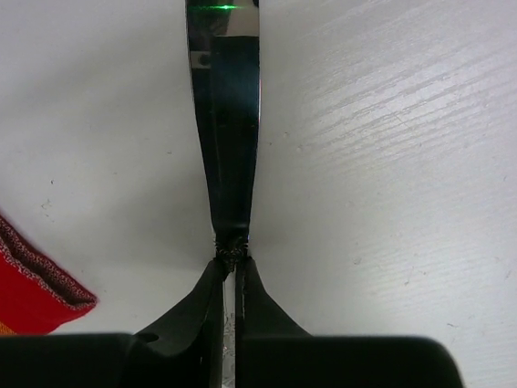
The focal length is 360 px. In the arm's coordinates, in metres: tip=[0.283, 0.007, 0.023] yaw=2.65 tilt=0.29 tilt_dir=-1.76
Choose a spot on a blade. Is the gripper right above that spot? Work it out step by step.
Blade: at (223, 26)
Going straight down, the gripper lands at: (234, 265)
Offset right in the image ≈ 0.000 m
Offset up in the image ≈ 0.089 m
Image right, in the arm's axes = (cos(yaw), sin(yaw)) = (cos(2.65), sin(2.65)) = (-0.882, 0.472)
Image up, in the arm's axes = (-sin(yaw), cos(yaw)) = (-0.472, -0.882)
Move = offset right × image right + offset up × image up = 0.000 × (-0.882, 0.472) + 0.089 × (-0.472, -0.882) = (-0.042, -0.078) m
Target = tip + move = (0.283, 0.007) + (-0.042, -0.078) = (0.241, -0.071) m
Distance to move = √((-0.042)² + (-0.078)²) = 0.089 m
Lined up (within 0.02 m)? 0.089 ≥ 0.02, so no
